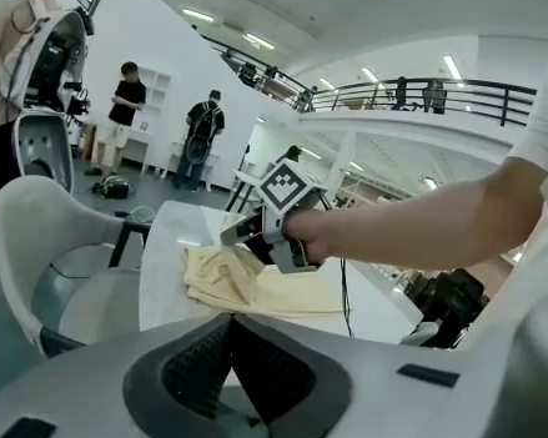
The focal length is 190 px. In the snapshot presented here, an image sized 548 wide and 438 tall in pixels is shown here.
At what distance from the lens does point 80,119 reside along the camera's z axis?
6.597 feet

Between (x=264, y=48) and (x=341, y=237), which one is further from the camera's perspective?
(x=264, y=48)

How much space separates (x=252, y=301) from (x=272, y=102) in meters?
6.099

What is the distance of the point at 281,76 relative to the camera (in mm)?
5470

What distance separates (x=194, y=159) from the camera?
2.916 meters

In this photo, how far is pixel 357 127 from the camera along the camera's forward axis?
3833 millimetres

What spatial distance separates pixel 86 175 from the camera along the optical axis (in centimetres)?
183.1

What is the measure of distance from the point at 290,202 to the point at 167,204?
54.8 cm

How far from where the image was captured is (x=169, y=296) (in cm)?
29.1

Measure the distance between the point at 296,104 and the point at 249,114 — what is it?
2660 mm

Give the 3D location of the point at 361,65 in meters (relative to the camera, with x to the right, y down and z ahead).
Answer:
(3.026, -4.819, 5.047)

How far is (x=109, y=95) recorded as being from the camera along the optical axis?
7.517 feet

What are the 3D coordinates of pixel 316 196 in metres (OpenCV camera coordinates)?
(0.062, -0.033, 0.280)

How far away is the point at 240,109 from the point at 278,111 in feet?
7.234

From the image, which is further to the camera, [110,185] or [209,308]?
[110,185]

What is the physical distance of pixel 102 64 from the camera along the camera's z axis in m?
1.996
